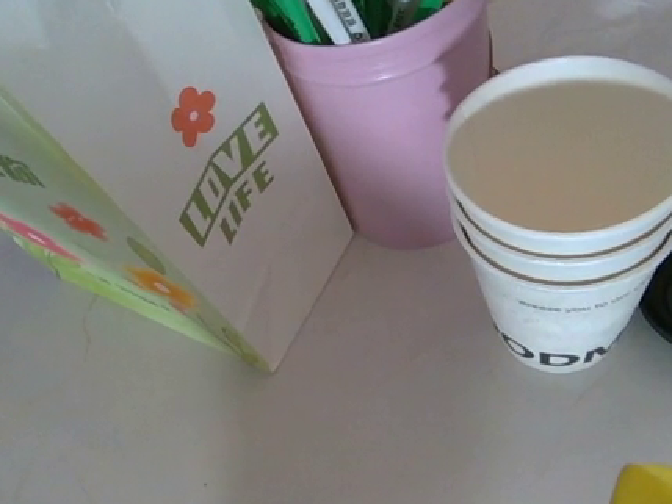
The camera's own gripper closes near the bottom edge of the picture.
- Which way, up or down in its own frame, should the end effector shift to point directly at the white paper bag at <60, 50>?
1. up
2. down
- 1
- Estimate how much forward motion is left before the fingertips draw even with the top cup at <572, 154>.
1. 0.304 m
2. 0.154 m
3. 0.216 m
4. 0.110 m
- 2
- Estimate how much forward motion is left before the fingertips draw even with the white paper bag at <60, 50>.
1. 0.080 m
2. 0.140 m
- 2
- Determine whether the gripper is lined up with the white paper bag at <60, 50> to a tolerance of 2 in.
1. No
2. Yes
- 1
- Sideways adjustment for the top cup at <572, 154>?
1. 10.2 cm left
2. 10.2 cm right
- 2
